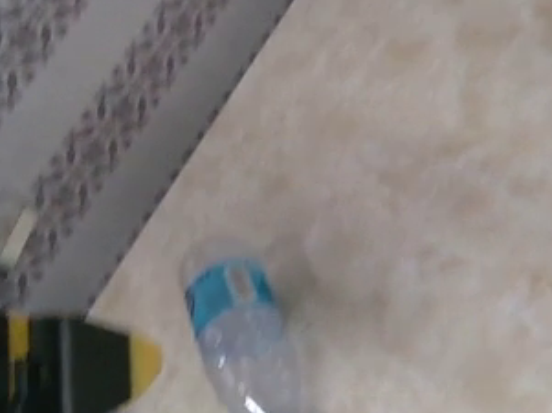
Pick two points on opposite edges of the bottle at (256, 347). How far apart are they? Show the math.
Actual size ≈ 6.6 cm
Endpoints: (206, 368), (286, 336)
Size in the image = √((286 − 206)² + (368 − 336)²) = 86 px
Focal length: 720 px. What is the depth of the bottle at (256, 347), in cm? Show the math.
Depth = focal length × actual size / size in the image = 720 × 6.6 / 86 = 55.3 cm
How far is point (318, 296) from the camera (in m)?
0.607
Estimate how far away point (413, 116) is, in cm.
64.6
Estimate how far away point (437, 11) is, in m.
0.697
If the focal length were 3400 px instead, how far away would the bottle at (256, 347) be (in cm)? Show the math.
Depth = focal length × actual size / size in the image = 3400 × 6.6 / 86 = 260.9 cm
